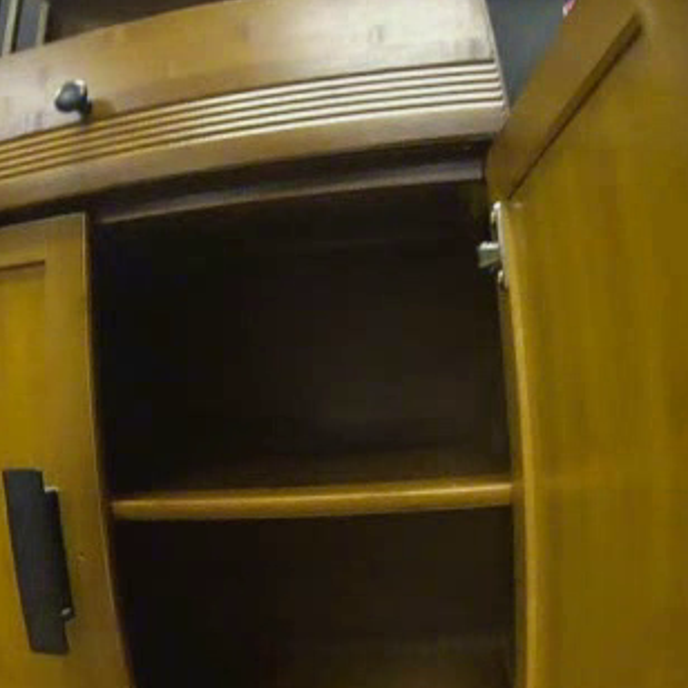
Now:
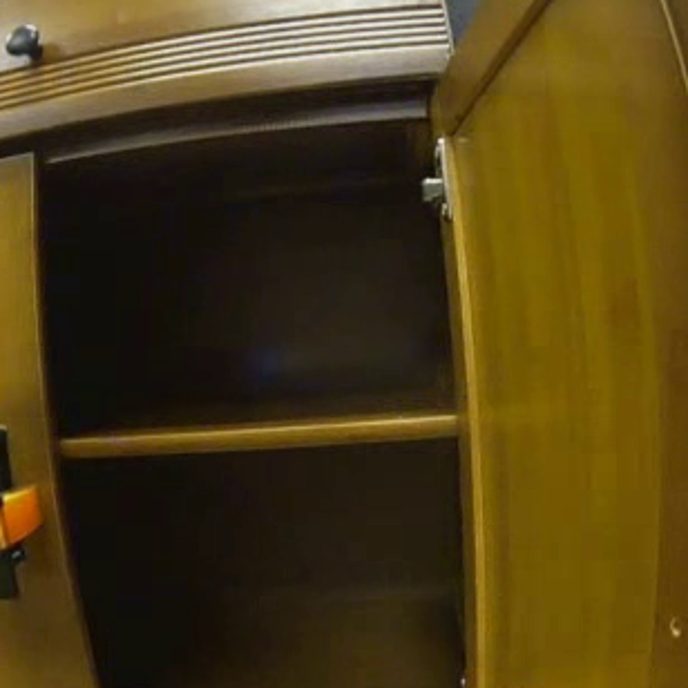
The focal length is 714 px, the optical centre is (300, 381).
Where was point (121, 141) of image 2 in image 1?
[175, 202]
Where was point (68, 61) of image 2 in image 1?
[119, 118]
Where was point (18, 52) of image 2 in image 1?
[68, 108]
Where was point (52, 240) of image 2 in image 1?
[104, 301]
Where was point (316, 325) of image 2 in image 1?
[371, 378]
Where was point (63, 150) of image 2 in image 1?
[116, 210]
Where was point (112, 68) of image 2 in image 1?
[164, 126]
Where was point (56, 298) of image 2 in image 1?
[110, 358]
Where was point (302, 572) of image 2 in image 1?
[354, 626]
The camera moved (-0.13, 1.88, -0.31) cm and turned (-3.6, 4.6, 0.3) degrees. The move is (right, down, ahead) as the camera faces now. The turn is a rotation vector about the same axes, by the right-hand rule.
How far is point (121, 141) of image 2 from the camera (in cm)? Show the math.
Same point in image 1: (175, 202)
Lens distortion: too large to triangulate
Depth ≈ 46.0 cm
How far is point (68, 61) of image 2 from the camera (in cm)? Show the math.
Same point in image 1: (119, 118)
Lens distortion: too large to triangulate
Depth ≈ 44.7 cm
